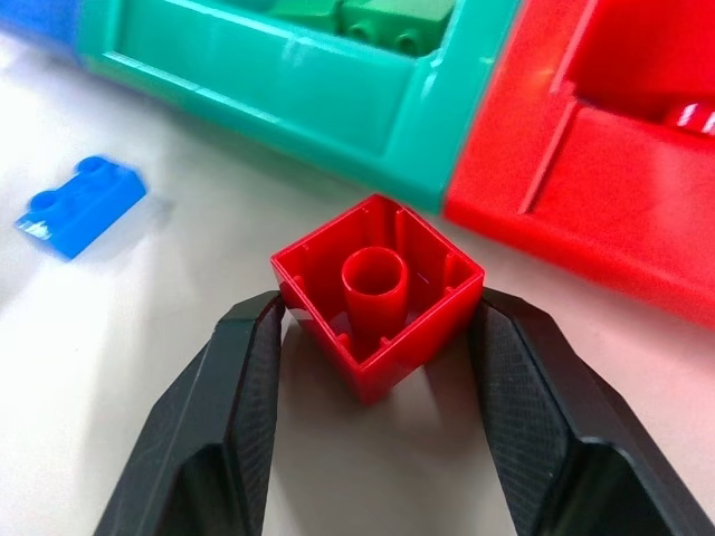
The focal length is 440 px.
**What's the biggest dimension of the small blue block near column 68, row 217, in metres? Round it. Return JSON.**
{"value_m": 0.03}

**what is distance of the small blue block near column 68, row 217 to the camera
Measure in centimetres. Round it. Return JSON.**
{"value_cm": 12}

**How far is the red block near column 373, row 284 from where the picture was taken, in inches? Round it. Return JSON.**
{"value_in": 4}

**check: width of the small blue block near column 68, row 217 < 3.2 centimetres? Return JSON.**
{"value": true}

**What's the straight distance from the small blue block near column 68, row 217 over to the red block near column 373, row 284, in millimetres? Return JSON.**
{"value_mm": 89}

